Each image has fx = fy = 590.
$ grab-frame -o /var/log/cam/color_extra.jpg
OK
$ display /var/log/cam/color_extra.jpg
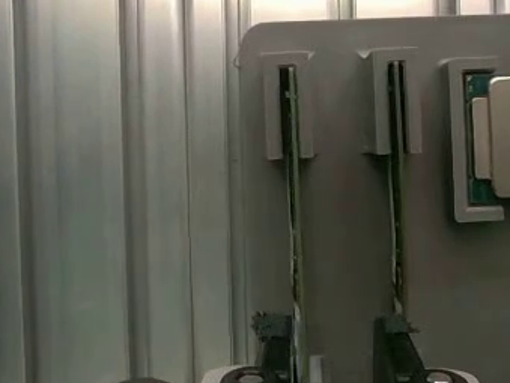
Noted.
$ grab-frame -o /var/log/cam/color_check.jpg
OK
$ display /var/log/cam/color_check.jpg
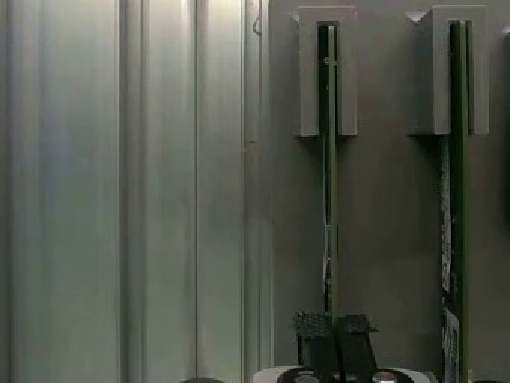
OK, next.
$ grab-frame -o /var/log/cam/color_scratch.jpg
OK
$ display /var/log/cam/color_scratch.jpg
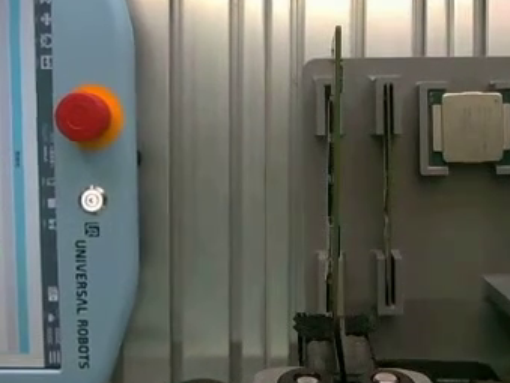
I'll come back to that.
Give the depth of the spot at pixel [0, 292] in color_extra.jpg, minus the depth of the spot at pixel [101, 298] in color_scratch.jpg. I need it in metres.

-0.135 m

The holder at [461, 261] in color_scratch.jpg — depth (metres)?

0.375 m

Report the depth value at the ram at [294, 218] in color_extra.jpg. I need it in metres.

0.202 m

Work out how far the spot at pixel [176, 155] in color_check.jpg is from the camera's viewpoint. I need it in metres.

0.194 m

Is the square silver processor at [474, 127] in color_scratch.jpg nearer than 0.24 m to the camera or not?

No

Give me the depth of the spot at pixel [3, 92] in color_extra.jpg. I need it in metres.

0.231 m

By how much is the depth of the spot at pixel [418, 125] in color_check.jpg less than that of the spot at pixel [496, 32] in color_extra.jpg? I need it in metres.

0.037 m

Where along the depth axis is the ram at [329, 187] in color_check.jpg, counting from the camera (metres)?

0.167 m

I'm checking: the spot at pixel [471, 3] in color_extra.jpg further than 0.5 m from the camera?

No

